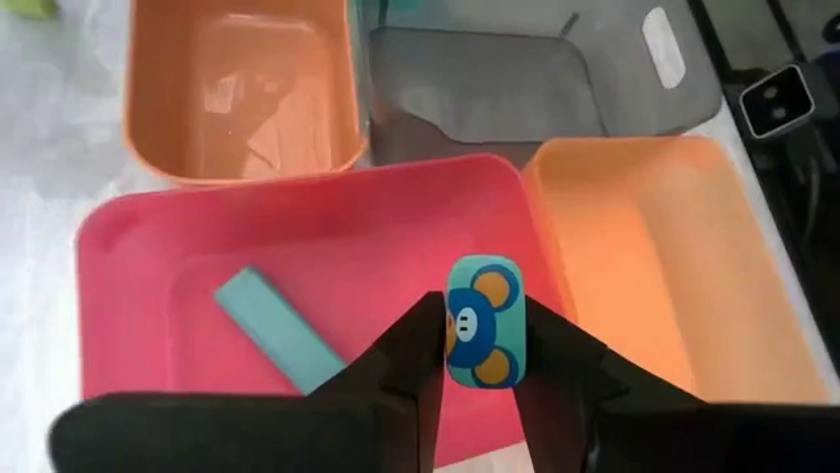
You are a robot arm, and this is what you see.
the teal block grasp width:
1.6 cm
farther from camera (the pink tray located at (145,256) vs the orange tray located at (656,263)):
the orange tray
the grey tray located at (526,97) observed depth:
30.8 cm
